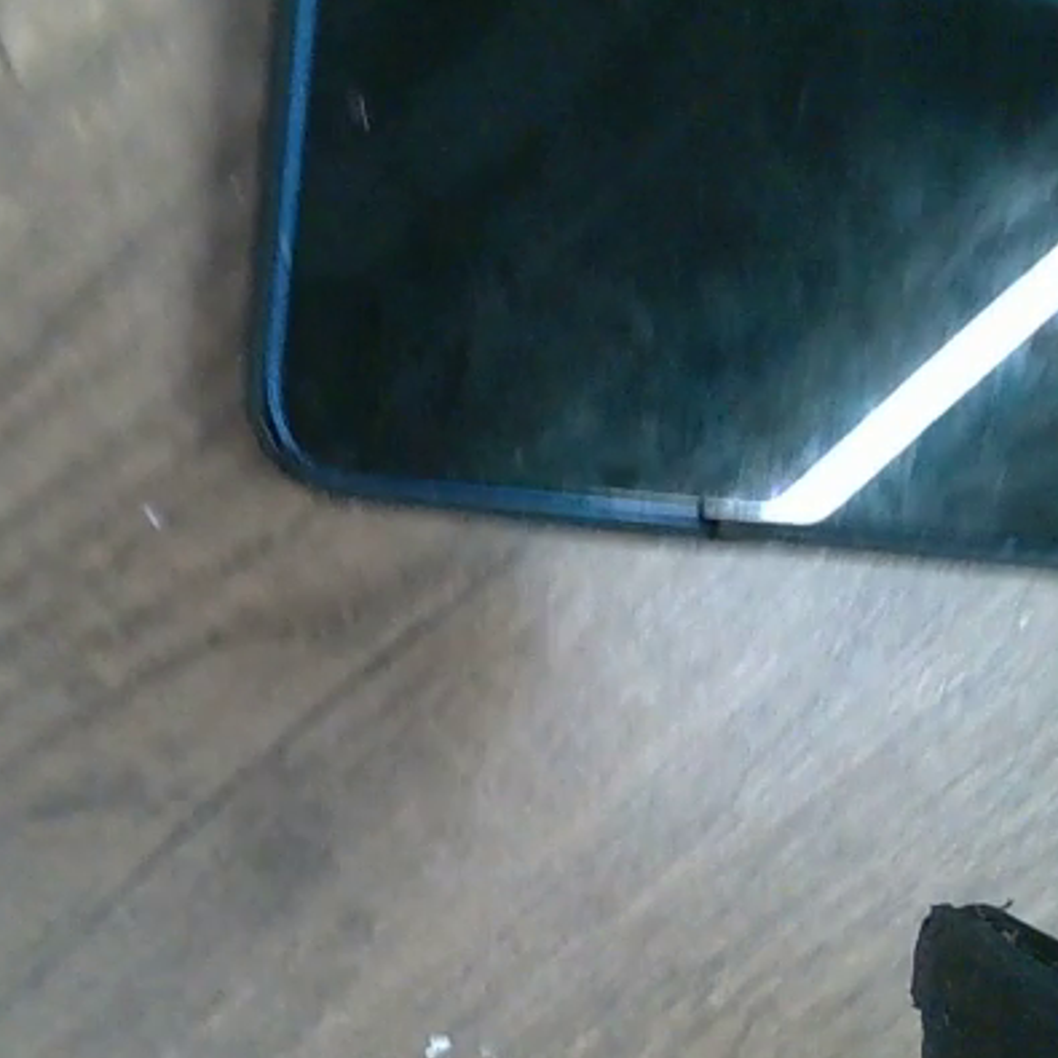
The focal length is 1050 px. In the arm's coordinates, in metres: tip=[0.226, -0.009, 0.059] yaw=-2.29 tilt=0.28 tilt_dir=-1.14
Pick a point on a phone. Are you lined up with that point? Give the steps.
Phone: pixel (713, 239)
Going straight down, the gripper lands at: (378, 775)
Offset right in the picture ~ 0.044 m
Offset up in the picture ~ 0.072 m
Picture right, in the arm's axes = (cos(yaw), sin(yaw)) = (cos(-2.29), sin(-2.29)) = (-0.659, -0.752)
Picture up, in the arm's axes = (-sin(yaw), cos(yaw)) = (0.752, -0.659)
Move = offset right * picture right + offset up * picture up = 0.044 * (-0.659, -0.752) + 0.072 * (0.752, -0.659) = (0.025, -0.081) m
Target = tip + move = (0.226, -0.009) + (0.025, -0.081) = (0.251, -0.090) m
Length of the move = sqrt(0.025**2 + (-0.081)**2) = 0.085 m
Lined up (within 0.02 m)? 0.085 >= 0.02, so no
